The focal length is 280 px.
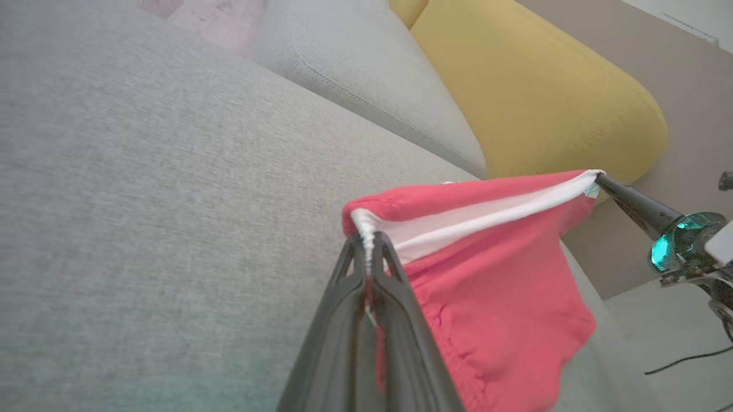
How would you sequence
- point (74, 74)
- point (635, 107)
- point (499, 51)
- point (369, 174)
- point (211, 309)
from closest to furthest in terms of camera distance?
1. point (211, 309)
2. point (74, 74)
3. point (369, 174)
4. point (635, 107)
5. point (499, 51)

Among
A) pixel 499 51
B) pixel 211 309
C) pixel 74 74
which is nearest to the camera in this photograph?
pixel 211 309

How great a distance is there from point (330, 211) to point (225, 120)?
0.09 m

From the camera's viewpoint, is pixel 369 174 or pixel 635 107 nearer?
pixel 369 174

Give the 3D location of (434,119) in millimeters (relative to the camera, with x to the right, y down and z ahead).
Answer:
(145, -213, 596)

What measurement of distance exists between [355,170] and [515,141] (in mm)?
643

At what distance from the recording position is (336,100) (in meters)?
0.47

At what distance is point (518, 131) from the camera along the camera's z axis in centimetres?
71.8

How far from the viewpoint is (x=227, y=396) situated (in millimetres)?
102

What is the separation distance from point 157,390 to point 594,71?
89.9 cm

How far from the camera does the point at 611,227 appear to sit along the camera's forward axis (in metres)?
0.75

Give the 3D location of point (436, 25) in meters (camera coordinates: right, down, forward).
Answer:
(0.297, -0.831, 1.179)

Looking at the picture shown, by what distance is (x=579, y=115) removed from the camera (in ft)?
2.01

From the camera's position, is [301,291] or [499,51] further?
[499,51]

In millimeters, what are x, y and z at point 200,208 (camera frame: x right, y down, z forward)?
(-82, -5, 137)

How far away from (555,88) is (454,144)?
0.32 m

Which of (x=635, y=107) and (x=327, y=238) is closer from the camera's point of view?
(x=327, y=238)

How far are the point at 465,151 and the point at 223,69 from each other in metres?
0.54

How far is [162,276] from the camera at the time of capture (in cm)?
11.1

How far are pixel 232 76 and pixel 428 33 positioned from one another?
49.88 inches

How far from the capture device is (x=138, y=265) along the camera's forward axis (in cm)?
10.8

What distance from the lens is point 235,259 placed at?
132 millimetres

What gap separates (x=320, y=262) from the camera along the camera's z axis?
0.16m
